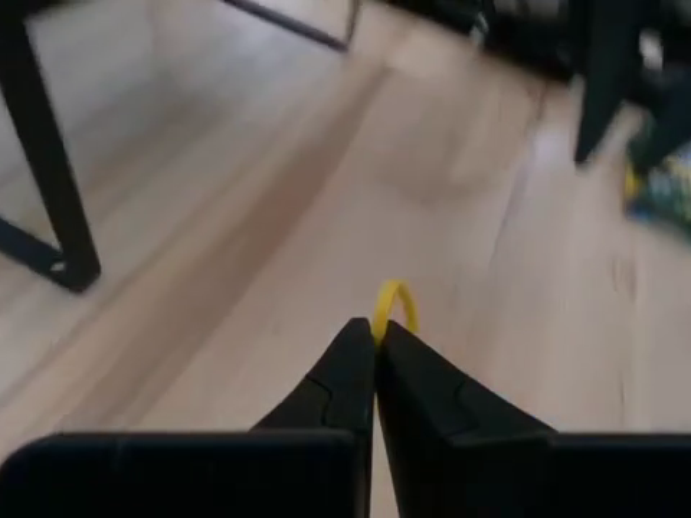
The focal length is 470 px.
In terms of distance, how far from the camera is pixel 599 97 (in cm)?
17.7

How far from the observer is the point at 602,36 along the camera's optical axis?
176 mm

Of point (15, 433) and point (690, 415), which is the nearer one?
point (15, 433)

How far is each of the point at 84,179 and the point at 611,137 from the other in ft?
1.355

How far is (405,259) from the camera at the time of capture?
0.272m

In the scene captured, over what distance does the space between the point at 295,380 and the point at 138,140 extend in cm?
18.4

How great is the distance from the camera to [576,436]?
1.44 inches

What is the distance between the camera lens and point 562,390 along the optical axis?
239mm

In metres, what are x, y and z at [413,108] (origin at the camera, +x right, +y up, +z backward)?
(0.054, 0.120, -0.374)

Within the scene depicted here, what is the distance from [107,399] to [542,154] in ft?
1.127

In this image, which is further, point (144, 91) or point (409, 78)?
point (409, 78)

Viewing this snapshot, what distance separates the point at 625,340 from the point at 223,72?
0.326 m

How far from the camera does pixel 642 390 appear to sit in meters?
0.250

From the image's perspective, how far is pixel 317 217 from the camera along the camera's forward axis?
278mm

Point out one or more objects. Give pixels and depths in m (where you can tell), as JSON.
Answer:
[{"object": "counter", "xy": [228, 288], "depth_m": 0.234}, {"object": "thin yellow rubber band", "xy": [387, 302]}]

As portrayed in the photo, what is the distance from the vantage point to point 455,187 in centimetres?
32.3

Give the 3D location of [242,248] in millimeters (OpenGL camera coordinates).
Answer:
(-56, 6, -252)

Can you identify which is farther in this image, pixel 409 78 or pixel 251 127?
pixel 409 78
